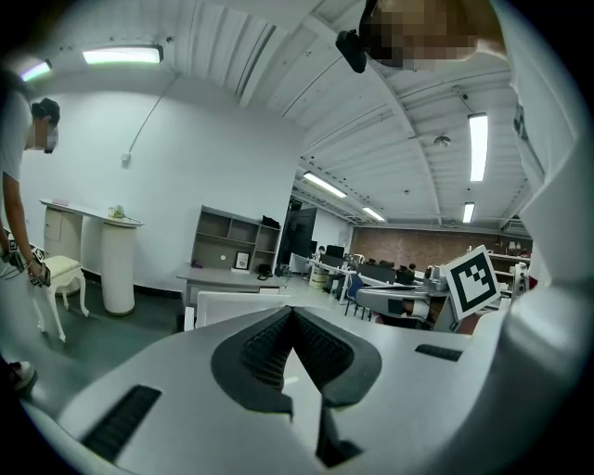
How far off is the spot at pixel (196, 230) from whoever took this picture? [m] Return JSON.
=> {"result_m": 1.15}
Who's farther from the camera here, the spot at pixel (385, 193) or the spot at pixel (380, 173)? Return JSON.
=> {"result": "spot at pixel (385, 193)"}
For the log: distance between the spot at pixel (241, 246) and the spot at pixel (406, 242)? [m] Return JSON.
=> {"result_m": 5.52}
